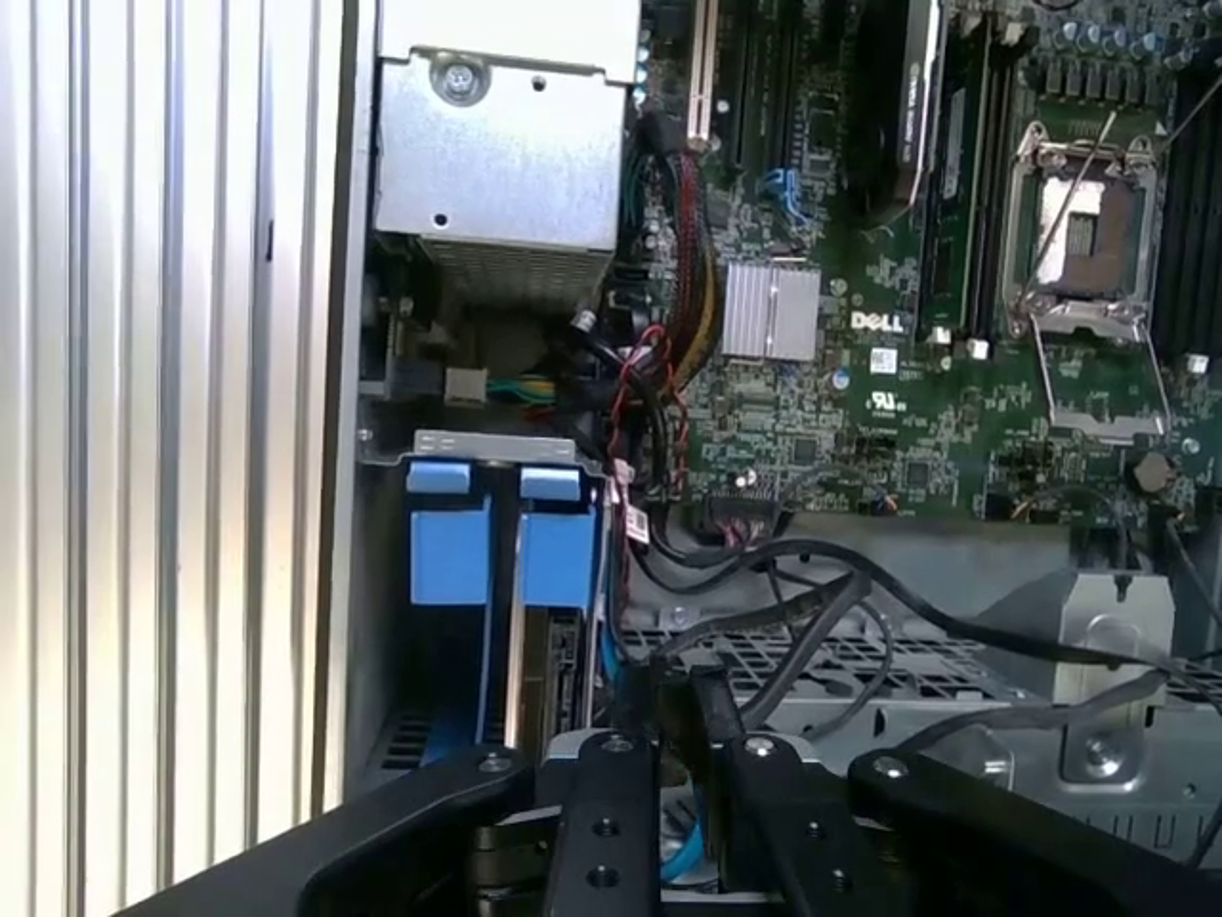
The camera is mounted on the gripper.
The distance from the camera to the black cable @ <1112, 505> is 37.5 cm.
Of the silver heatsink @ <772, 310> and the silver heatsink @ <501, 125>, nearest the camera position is the silver heatsink @ <501, 125>.
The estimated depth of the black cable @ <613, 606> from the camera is 27.4 cm.
